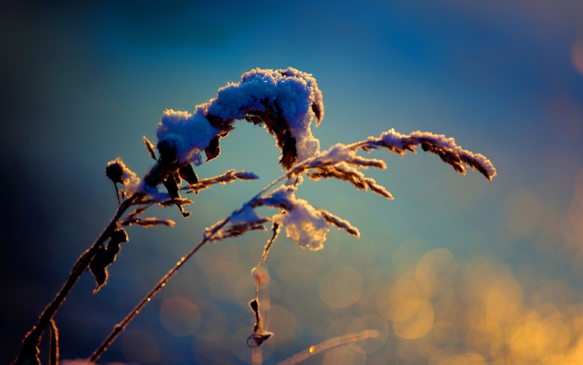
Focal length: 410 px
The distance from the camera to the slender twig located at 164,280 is 0.141 m.
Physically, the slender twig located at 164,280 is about 0.093 m in length.
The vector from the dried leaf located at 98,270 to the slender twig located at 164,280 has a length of 0.022 m.
